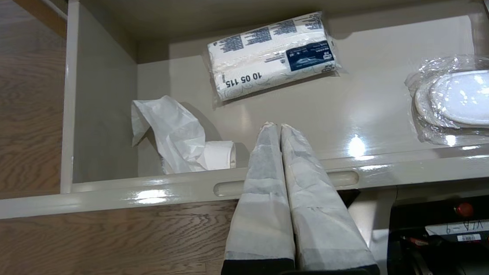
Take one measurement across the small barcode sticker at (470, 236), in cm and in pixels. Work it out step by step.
True size ~ 4.3 cm
Opposite edges: (457, 238), (480, 236)
Size in the image = sqrt((480 - 457)**2 + (238 - 236)**2) = 23 px
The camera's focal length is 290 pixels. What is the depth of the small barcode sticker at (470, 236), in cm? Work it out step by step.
Depth = focal length * true size / size in the image = 290 * 4.3 / 23 = 54.2 cm
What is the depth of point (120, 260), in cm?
87.5
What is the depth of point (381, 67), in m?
0.47
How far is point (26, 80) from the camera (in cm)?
104.1
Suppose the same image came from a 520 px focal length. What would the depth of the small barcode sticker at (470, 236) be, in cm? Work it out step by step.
Depth = focal length * true size / size in the image = 520 * 4.3 / 23 = 97.2 cm
